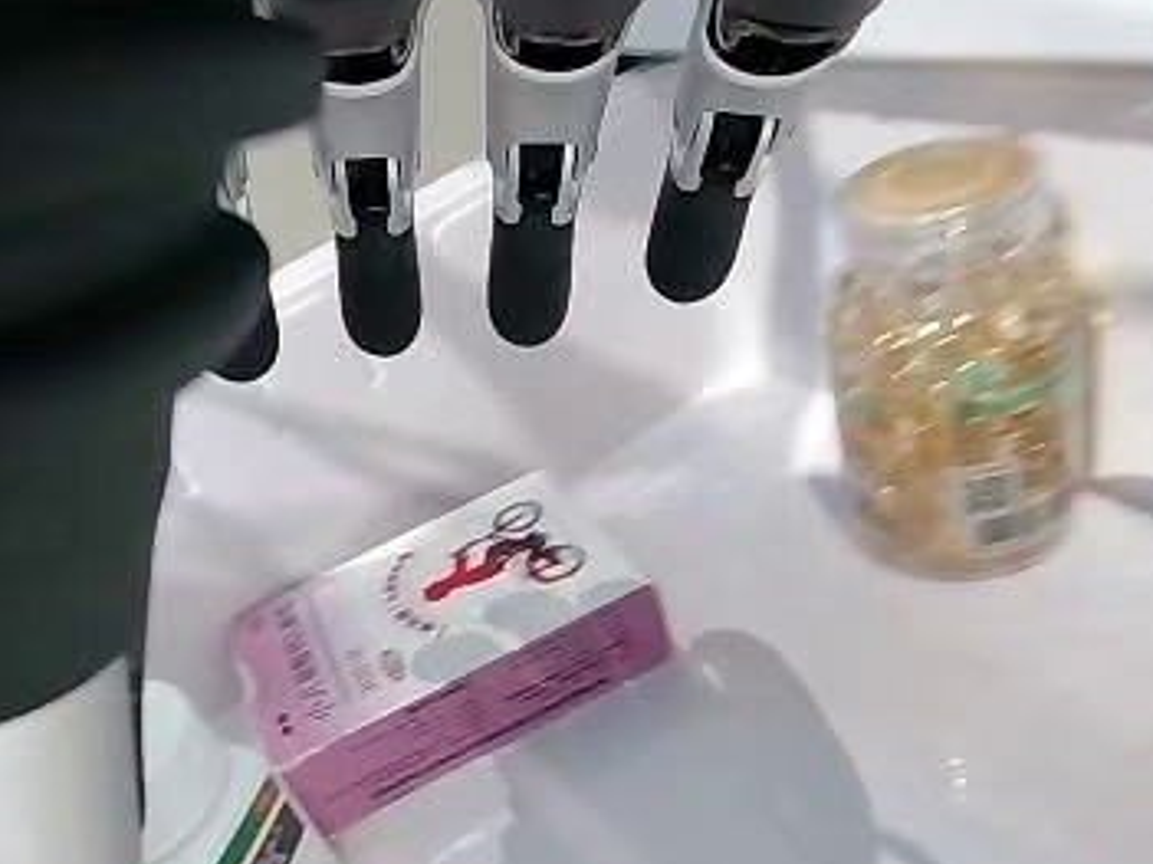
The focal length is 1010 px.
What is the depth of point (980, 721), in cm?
19.0
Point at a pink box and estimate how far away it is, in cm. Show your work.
Position in the image: (415, 658)
Opposite edges: (260, 737), (615, 552)
Span in the image = sqrt((615 - 260)^2 + (737 - 552)^2) = 400 px
Real span: about 9.5 cm
Distance from the camera = focal length * real span / span in the image = 1010 * 9.5 / 400 = 24.0 cm
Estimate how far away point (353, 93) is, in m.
0.124
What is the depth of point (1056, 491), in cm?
21.4
